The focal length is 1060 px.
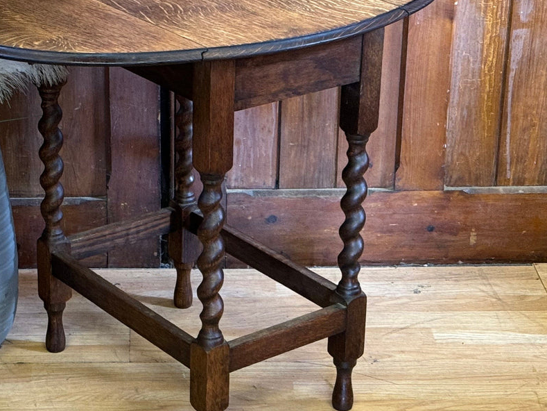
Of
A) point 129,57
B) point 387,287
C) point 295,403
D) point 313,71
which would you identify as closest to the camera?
point 129,57

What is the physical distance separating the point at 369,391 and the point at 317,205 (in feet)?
1.70

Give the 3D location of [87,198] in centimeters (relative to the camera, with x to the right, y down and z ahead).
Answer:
(-41, -2, 231)

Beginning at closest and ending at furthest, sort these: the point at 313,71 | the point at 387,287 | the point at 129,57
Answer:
the point at 129,57 < the point at 313,71 < the point at 387,287

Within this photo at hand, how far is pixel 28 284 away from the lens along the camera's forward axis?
2.30 m

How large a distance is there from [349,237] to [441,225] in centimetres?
63

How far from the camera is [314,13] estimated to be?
5.01 feet

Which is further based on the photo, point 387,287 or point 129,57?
point 387,287

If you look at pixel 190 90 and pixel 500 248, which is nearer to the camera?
pixel 190 90

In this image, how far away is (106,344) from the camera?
2088 millimetres

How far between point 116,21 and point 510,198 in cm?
121

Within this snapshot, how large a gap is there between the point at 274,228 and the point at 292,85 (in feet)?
2.63

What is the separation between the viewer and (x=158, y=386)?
1960 mm

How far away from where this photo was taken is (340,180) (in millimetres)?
2361

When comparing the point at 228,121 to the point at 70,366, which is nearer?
the point at 228,121

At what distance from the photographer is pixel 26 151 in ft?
7.43

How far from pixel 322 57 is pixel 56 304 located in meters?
0.75

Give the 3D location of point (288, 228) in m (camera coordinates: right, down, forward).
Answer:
(0.03, 0.05, 2.38)

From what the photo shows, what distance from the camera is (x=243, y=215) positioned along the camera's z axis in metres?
2.35

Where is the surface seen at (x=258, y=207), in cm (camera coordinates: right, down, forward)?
(-3, 0, 235)

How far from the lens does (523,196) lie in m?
2.41

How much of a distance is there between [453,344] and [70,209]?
0.86m

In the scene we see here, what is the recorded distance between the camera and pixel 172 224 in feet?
7.06
